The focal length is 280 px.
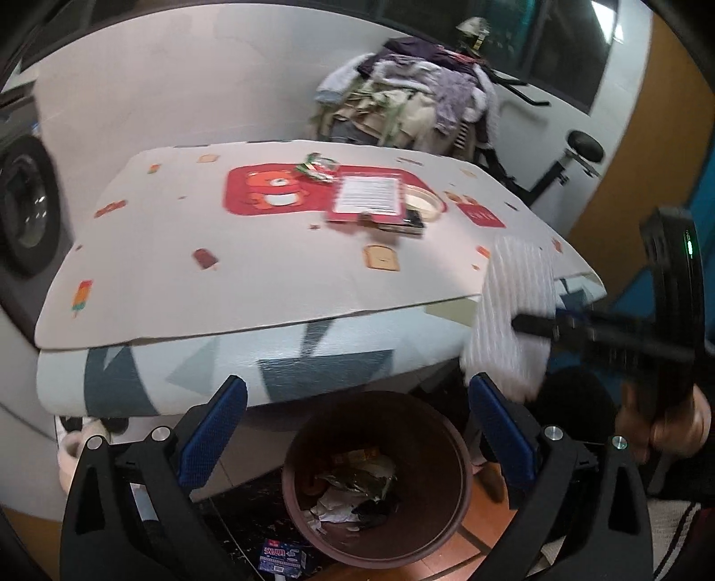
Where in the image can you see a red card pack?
(369, 199)

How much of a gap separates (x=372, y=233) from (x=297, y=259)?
11.3 centimetres

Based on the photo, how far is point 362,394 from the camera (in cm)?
37.1

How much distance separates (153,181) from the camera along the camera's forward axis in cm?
35.4

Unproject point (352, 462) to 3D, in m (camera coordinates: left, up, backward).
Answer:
(0.006, -0.316, -0.459)

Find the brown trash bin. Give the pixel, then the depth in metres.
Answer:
(420, 429), 0.399 metres

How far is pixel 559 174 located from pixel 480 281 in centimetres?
109.9

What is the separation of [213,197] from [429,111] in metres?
0.834

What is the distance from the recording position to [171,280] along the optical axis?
238mm

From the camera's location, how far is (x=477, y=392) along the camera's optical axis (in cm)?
10.2

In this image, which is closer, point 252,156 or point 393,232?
point 393,232

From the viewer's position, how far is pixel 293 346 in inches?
8.99

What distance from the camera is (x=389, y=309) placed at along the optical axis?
27.7cm

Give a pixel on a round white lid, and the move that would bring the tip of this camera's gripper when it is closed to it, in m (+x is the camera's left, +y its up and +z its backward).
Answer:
(425, 204), offset (-0.122, 0.197, -0.321)

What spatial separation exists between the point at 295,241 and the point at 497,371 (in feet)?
0.828

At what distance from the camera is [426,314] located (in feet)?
0.927

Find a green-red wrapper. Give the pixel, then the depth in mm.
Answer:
(320,166), 437 mm

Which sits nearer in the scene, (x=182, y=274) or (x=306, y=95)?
(x=182, y=274)

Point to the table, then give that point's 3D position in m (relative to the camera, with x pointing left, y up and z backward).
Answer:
[268, 268], at (0.091, 0.030, -0.278)

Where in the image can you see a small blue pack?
[282,552]

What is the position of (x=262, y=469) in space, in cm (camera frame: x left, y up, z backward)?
(21.7, -40.4, -52.9)

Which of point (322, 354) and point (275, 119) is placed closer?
point (322, 354)

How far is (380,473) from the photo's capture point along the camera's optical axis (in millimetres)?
459
